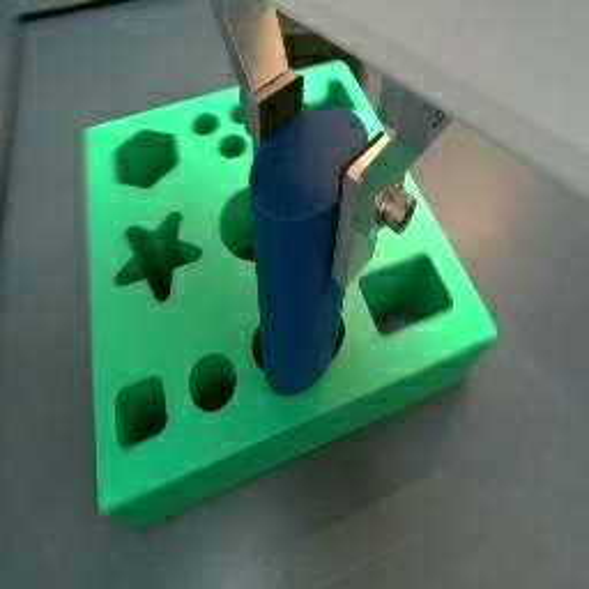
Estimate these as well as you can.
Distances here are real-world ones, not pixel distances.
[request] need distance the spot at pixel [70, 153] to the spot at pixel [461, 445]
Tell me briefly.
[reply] That's roughly 389 millimeters.
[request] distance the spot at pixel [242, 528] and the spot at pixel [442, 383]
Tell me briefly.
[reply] Roughly 144 millimeters in a straight line.
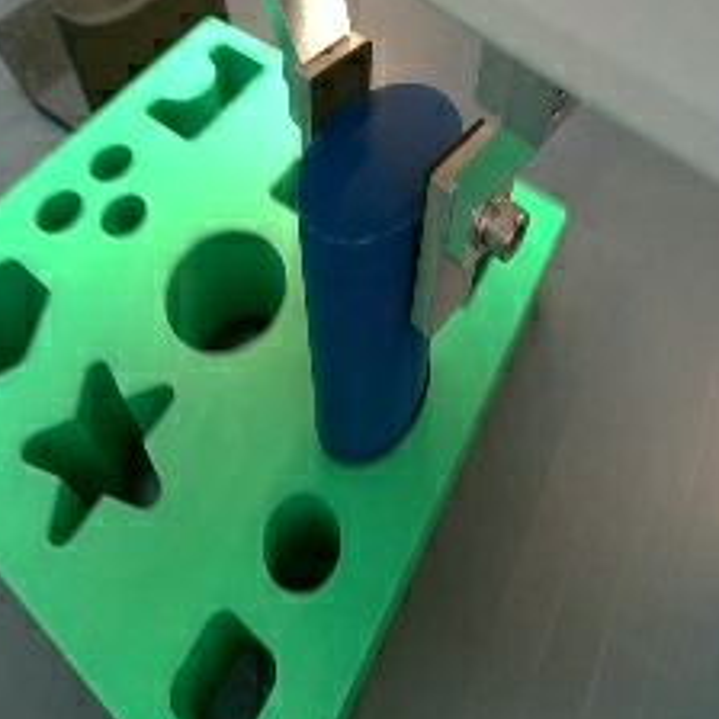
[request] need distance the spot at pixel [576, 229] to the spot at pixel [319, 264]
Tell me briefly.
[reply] That's roughly 230 millimeters.
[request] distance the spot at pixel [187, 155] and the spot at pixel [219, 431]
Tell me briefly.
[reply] Roughly 121 millimeters in a straight line.
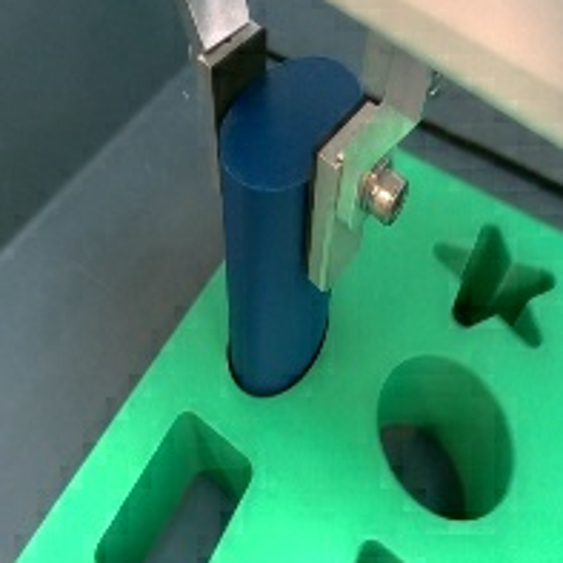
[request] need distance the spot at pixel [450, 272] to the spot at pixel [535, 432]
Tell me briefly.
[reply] That's roughly 64 millimeters.
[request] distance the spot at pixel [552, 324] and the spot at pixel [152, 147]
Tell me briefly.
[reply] Roughly 263 millimeters in a straight line.
